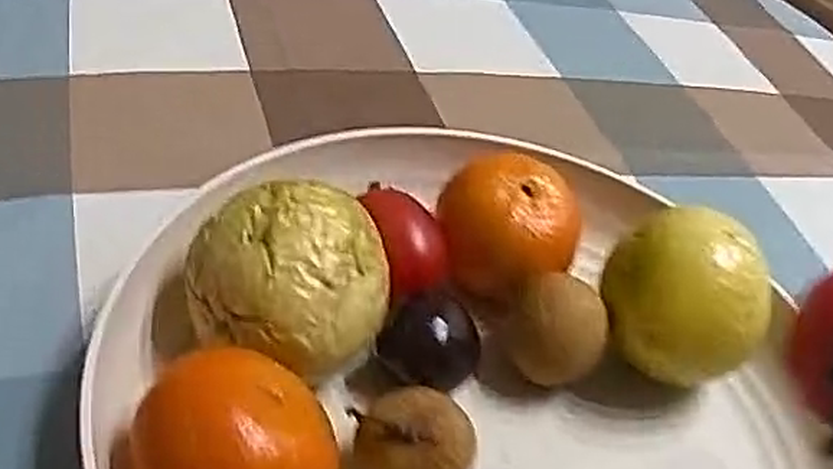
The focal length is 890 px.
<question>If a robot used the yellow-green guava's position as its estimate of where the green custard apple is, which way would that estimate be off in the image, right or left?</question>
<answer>Right</answer>
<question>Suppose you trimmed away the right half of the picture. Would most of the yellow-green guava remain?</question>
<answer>No</answer>
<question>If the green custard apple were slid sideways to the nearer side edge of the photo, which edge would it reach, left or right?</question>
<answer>Left</answer>
